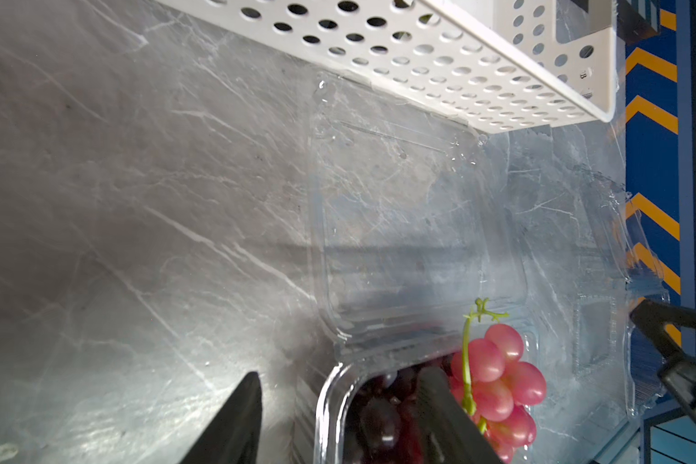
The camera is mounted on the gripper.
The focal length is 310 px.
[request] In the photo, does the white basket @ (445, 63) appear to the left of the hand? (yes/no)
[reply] no
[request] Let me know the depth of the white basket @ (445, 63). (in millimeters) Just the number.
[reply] 154
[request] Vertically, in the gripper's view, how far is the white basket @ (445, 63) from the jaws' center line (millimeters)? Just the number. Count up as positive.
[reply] 81
